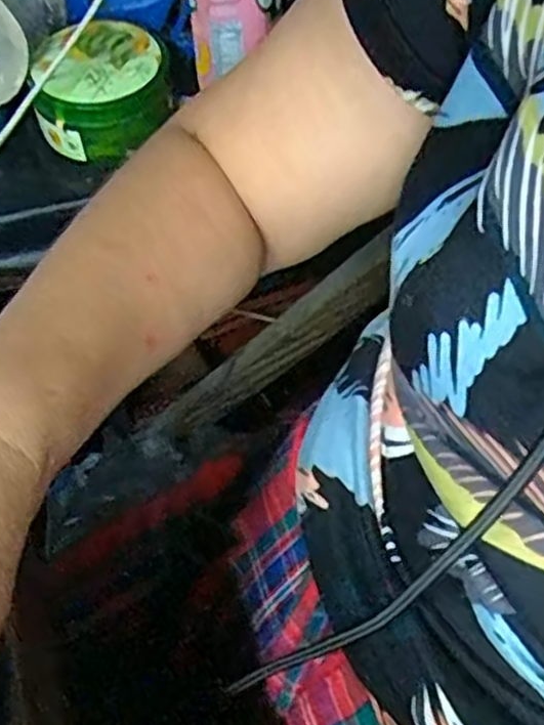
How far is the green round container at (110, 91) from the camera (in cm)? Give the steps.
Endpoints: (103, 19), (103, 163)
Real size ≈ 10.9 cm
Size in pixels = 163 - 19 = 144 px
Focal length ≈ 710 px
Depth = focal length * real size / size in pixels = 710 * 10.9 / 144 = 53.7 cm
